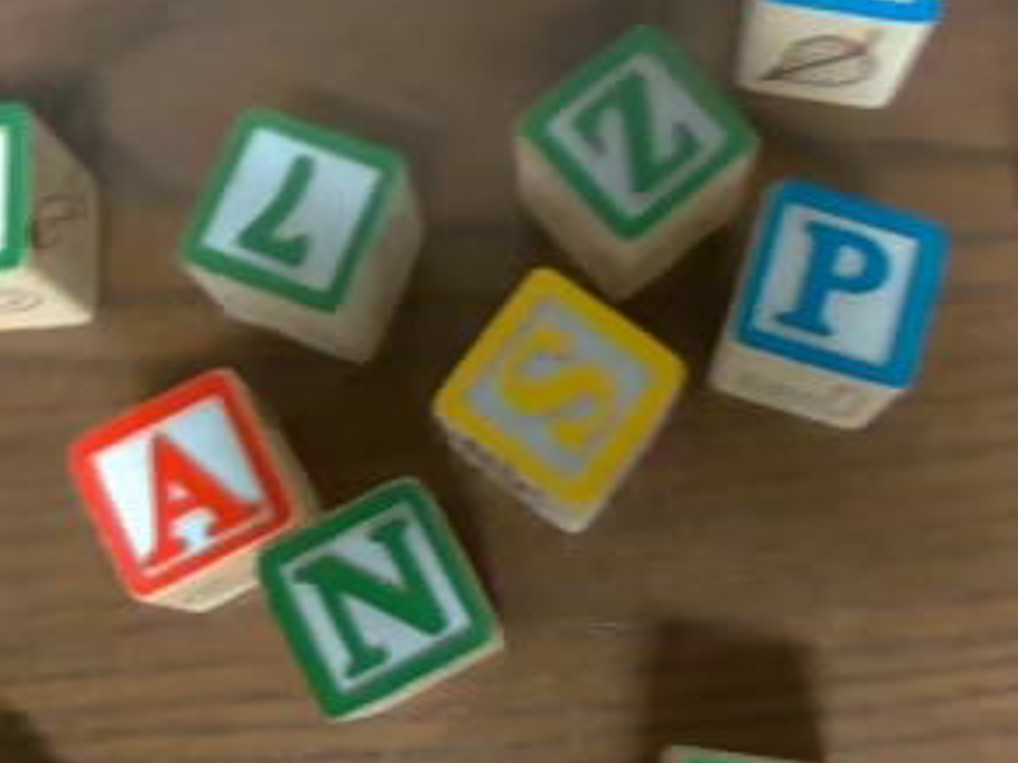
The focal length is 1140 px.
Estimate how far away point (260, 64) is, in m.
0.23
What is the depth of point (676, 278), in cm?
21.8
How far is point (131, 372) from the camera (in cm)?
21.6
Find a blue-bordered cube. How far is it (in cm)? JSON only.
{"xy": [827, 323], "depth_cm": 18.6}
